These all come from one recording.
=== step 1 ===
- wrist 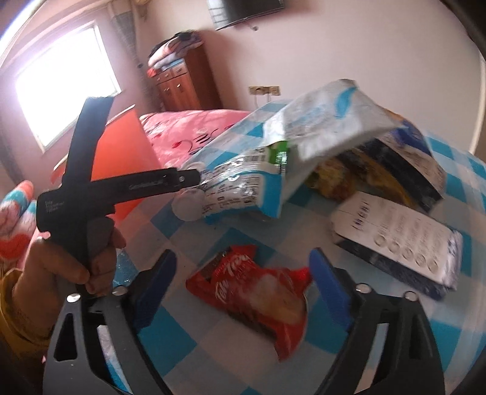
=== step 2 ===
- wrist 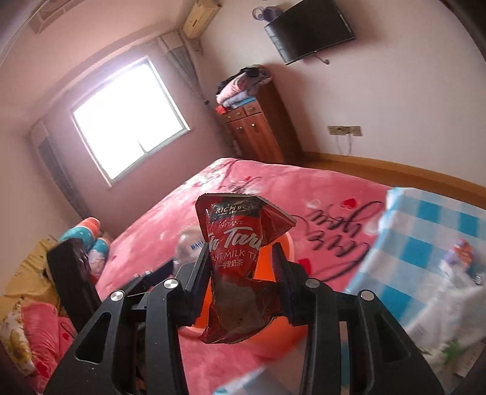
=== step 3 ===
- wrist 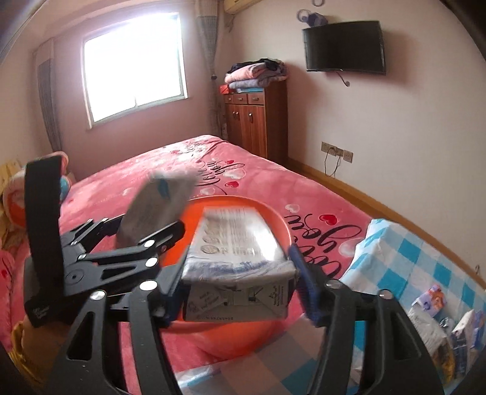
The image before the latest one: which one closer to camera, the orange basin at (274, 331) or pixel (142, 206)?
orange basin at (274, 331)
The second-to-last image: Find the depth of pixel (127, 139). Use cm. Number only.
216.1
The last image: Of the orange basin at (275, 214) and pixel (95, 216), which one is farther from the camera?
pixel (95, 216)
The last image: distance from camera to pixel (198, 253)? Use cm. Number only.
10.0
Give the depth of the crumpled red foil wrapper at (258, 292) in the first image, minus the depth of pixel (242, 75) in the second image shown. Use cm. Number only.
-138.4
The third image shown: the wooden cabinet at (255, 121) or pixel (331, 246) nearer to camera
pixel (331, 246)
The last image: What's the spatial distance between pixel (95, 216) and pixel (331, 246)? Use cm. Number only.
98.4
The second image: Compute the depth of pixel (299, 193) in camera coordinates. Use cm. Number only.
71.6
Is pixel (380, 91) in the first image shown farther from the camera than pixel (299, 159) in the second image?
No
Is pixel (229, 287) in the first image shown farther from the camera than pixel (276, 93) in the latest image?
No
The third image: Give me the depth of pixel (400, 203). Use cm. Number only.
108.3
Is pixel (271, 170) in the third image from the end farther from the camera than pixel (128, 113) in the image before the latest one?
No
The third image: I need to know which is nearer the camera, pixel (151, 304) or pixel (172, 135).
pixel (151, 304)
